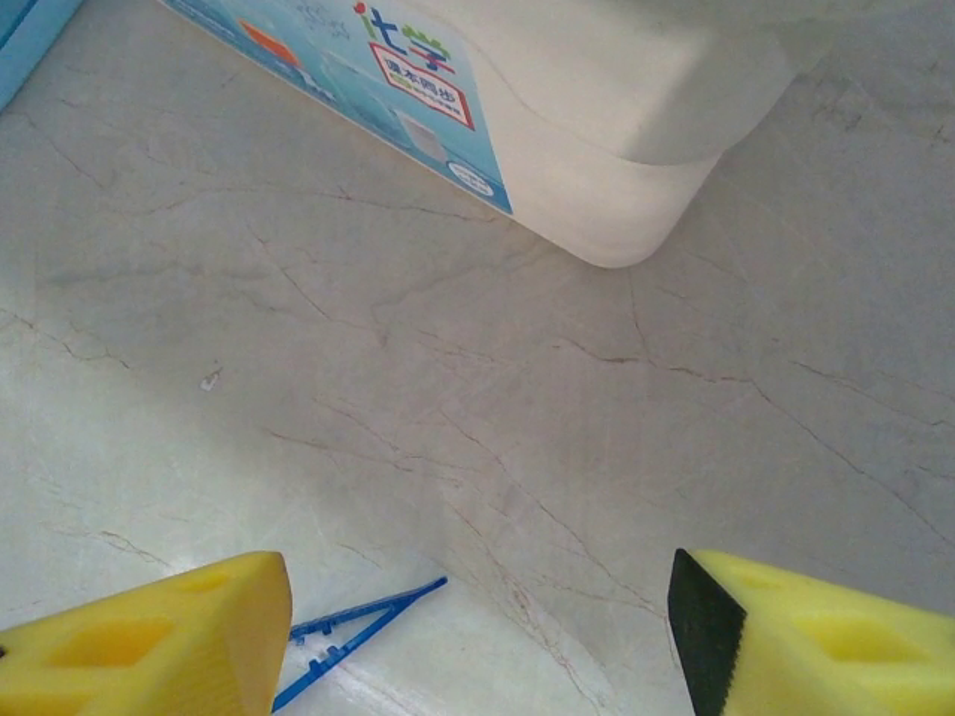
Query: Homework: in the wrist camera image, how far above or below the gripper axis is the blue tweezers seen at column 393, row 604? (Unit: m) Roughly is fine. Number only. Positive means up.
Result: -0.10
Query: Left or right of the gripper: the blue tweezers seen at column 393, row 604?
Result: left
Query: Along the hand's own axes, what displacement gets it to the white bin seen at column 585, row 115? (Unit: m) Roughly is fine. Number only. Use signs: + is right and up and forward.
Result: (0.02, 0.07, 0.05)
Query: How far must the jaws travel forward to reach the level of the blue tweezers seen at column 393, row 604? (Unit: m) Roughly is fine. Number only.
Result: 0.08
